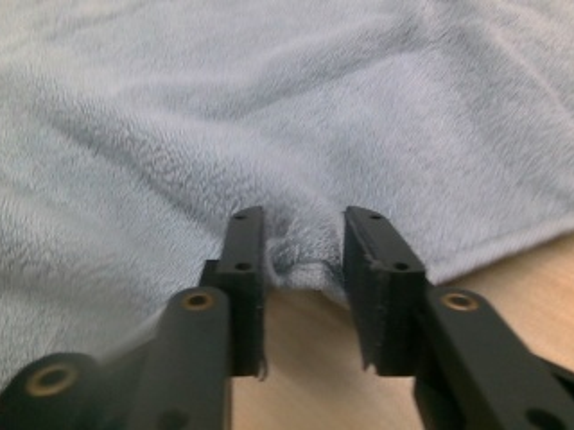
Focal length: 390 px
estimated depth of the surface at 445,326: 6.4 cm
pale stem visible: No
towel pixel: 160,135
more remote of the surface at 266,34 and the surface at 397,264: The surface at 266,34
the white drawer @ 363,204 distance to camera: Not in this picture
